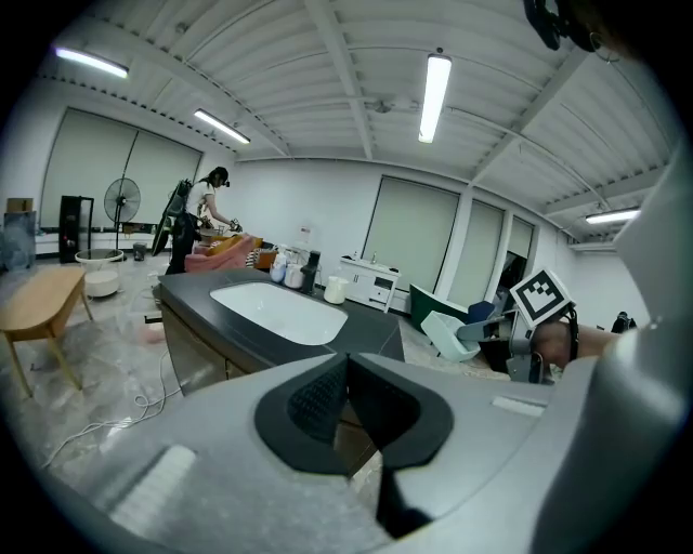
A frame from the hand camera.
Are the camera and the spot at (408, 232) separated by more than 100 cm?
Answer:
yes
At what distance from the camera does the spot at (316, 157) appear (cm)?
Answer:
roughly 291.3 cm
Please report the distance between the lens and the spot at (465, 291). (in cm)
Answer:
roughly 278.1 cm
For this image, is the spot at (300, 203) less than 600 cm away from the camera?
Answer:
yes
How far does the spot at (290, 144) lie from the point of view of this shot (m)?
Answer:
roughly 2.865 m
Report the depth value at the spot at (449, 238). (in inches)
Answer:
roughly 110.1 in
